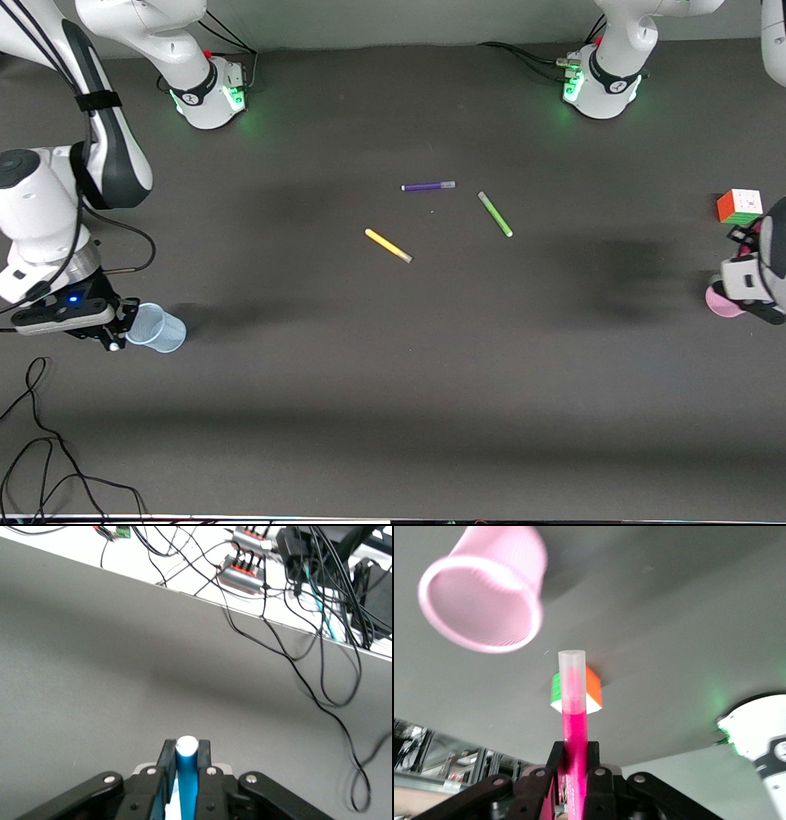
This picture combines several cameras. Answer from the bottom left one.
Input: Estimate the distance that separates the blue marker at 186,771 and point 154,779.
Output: 1.6 inches.
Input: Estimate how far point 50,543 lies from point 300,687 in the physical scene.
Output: 22.2 inches.
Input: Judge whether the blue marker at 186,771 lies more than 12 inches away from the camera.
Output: No.
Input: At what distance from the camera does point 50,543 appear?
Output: 18.1 inches.
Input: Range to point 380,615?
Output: 20.7 inches.
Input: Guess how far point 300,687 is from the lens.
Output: 18.0 inches.
